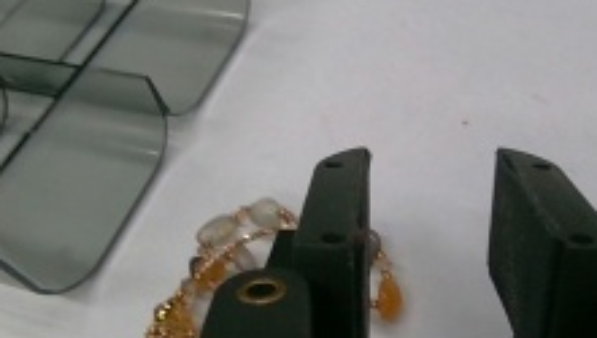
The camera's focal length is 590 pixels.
Prompt: Which is farther away in this picture, pixel (244, 325) or pixel (441, 228)? Tell me briefly.
Response: Pixel (441, 228), I'd say.

Prompt: Which sits closer to the camera, pixel (130, 298) or pixel (425, 57), in this frame? Answer in a sentence.
Response: Pixel (130, 298) is nearer the lens.

Prompt: Pixel (485, 228) and pixel (557, 182): which is further from the camera? Tell me briefly.
Response: Pixel (485, 228).

Prompt: Does pixel (568, 155) fall at a range of less than 0.09 metres from the camera? Yes or no?
Response: No

Prompt: distance from pixel (485, 228) to pixel (425, 57)? No need to be exact. Tell me briefly.
Response: Estimated: 0.07 metres.

Prompt: Find the distance between pixel (568, 155) and pixel (441, 228). No need to be exact. Tell me briefly.
Response: Straight line: 0.04 metres.

